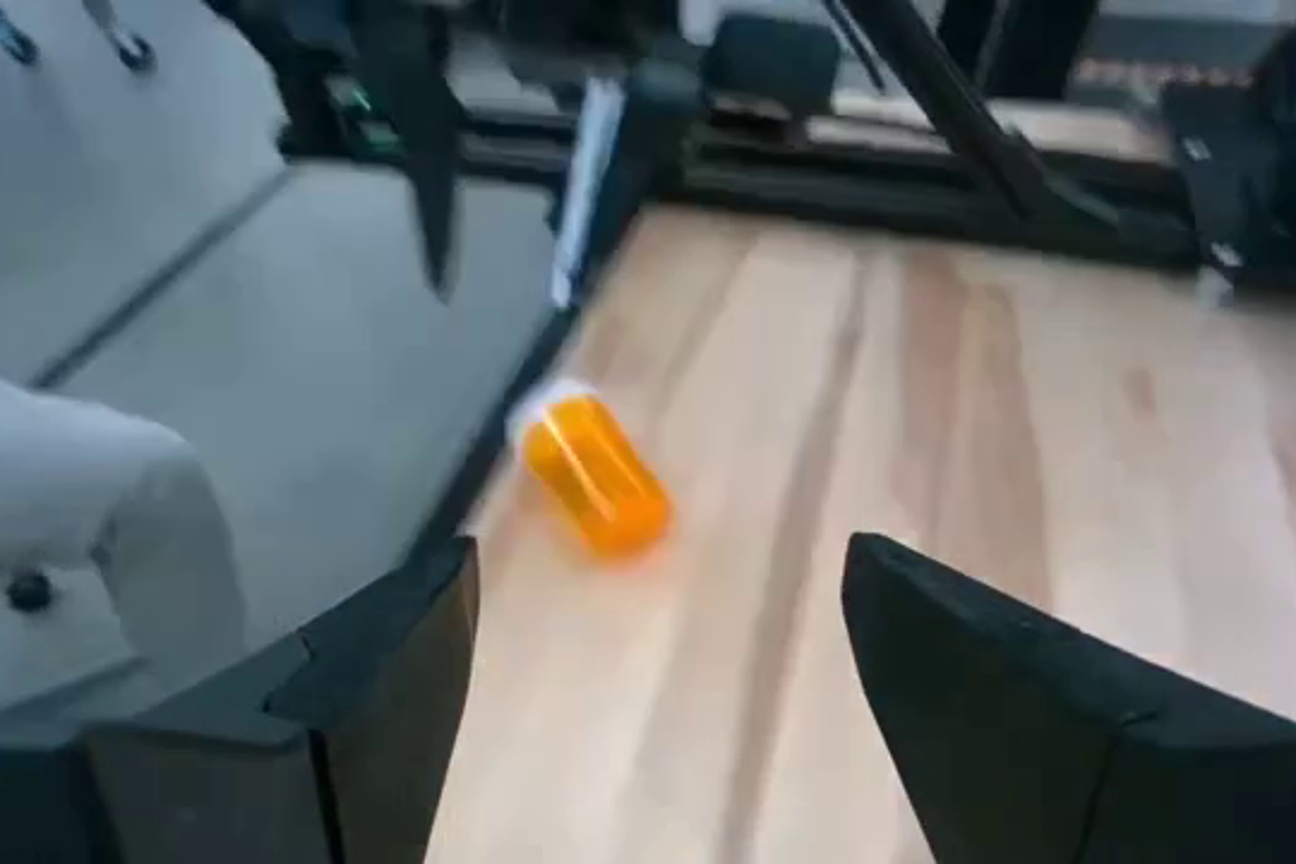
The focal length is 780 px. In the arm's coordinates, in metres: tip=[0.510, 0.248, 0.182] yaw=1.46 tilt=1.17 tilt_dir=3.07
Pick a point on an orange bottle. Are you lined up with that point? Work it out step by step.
Orange bottle: pixel (572, 445)
Going straight down, the gripper lands: below the image
Offset right in the image ≈ -0.031 m
Offset up in the image ≈ 0.155 m
Image right, in the arm's axes = (cos(yaw), sin(yaw)) = (cos(1.46), sin(1.46)) = (0.111, 0.994)
Image up, in the arm's axes = (-sin(yaw), cos(yaw)) = (-0.994, 0.111)
Move = offset right · image right + offset up · image up = -0.031 · (0.111, 0.994) + 0.155 · (-0.994, 0.111) = (-0.158, -0.014) m
New position = tip + move = (0.510, 0.248) + (-0.158, -0.014) = (0.352, 0.234) m
Distance to move = √((-0.158)² + (-0.014)²) = 0.159 m
Lined up (within 0.02 m)? 0.159 ≥ 0.02, so no
